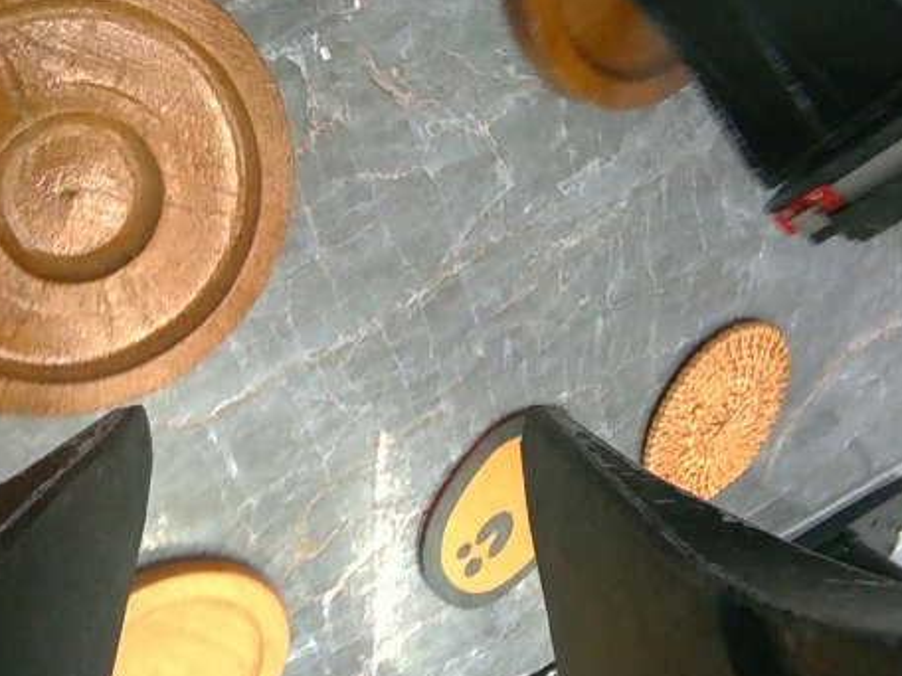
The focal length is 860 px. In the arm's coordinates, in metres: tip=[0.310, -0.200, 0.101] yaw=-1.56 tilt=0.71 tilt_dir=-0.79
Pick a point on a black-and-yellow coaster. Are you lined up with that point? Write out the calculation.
Black-and-yellow coaster: at (475, 538)
Spot straight below the gripper: (161, 273)
Error right in the image ~ 0.121 m
Error up in the image ~ -0.140 m
Image right, in the arm's axes = (cos(yaw), sin(yaw)) = (cos(-1.56), sin(-1.56)) = (0.011, -1.000)
Image up, in the arm's axes = (-sin(yaw), cos(yaw)) = (1.000, 0.011)
Move = error right * image right + error up * image up = 0.121 * (0.011, -1.000) + (-0.140) * (1.000, 0.011) = (-0.139, -0.123) m
Goal = tip + move = (0.310, -0.200) + (-0.139, -0.123) = (0.171, -0.323) m
Distance to move = sqrt((-0.139)**2 + (-0.123)**2) = 0.186 m
Lined up (within 0.02 m)? 0.186 >= 0.02, so no
